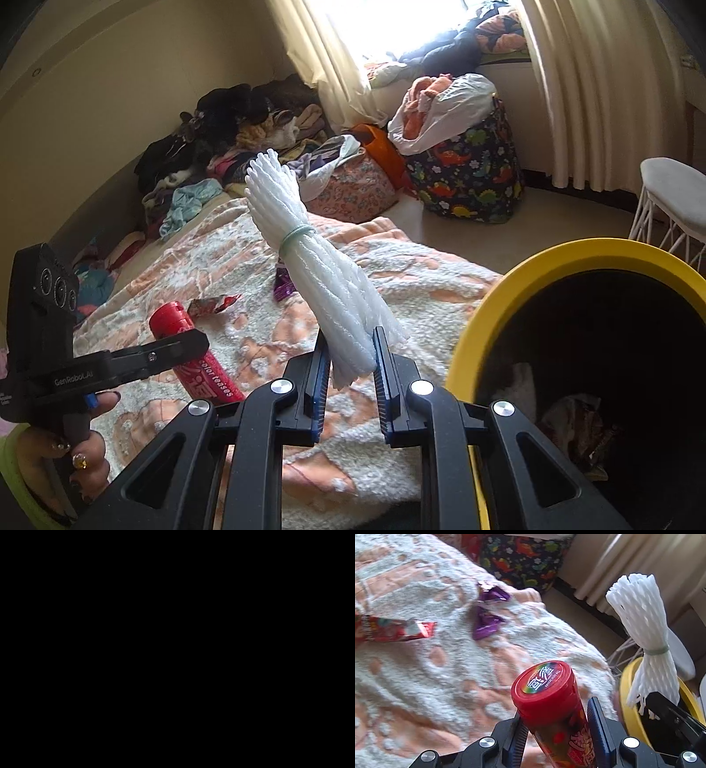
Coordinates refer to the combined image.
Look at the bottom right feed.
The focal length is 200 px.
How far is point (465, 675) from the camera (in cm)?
18.1
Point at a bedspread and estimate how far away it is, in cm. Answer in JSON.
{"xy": [395, 679], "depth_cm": 13.6}
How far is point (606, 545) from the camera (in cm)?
107.3
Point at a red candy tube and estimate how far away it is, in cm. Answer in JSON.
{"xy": [553, 718], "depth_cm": 9.0}
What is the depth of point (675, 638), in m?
0.889
